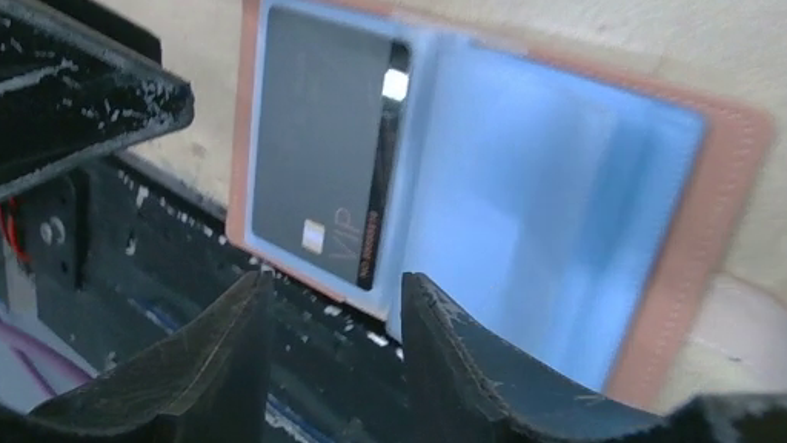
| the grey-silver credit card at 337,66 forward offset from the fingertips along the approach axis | 3.3 in. |
